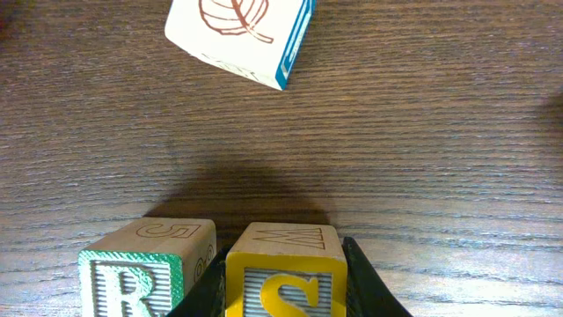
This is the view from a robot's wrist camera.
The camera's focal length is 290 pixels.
Does the spot at column 267, row 27 appear deeper in the image than the spot at column 331, row 133?
A) No B) Yes
Answer:
A
delta depth the spot at column 245, row 121 vs the spot at column 245, row 261 in m? Roughly is fine.
Answer:
0.03 m.
What's the length of the vector from the spot at column 25, row 119 to the spot at column 267, row 27?
A) 0.06 m B) 0.11 m
Answer:
B
In three-dimensional space, how far apart are the spot at column 165, row 95 and the spot at column 245, row 261?
A) 0.11 m B) 0.29 m C) 0.07 m D) 0.18 m
Answer:
C
From where this photo was taken, how far away is the spot at column 165, row 95?
A) 0.10 m B) 0.38 m C) 0.73 m D) 0.20 m
Answer:
A
Let me know the depth of the spot at column 500, row 18.
A) 0.09 m B) 0.05 m
Answer:
A
